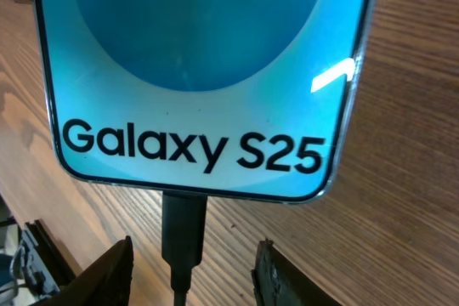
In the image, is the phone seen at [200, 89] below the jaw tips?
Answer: No.
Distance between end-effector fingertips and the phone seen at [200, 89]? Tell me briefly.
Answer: From the fingertips, the distance to the phone seen at [200, 89] comes to 5.9 cm.
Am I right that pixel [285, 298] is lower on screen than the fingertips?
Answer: Yes.
